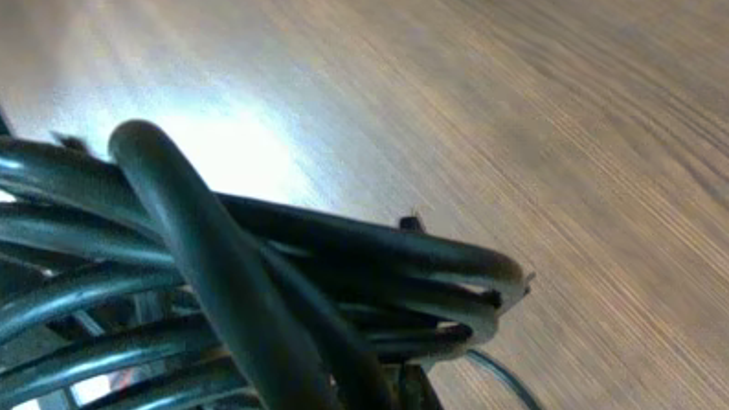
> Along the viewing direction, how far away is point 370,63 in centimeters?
43.3 cm.
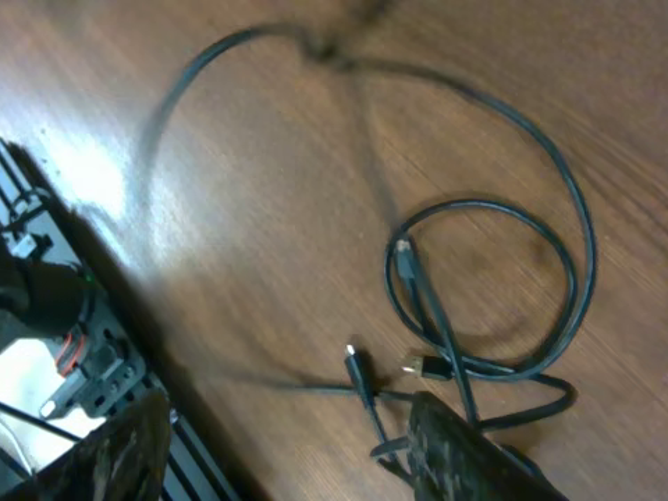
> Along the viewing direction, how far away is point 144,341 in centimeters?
37.7 cm.
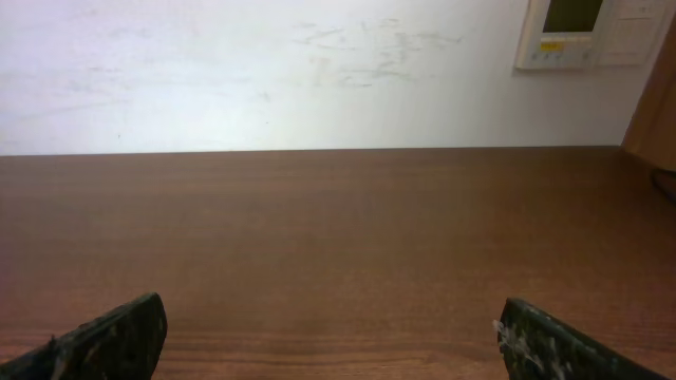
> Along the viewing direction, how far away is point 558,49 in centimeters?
54.9 cm.
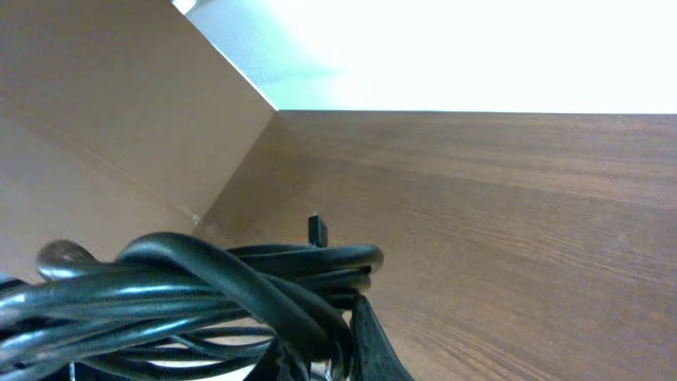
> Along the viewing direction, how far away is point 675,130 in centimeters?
44.3 cm.
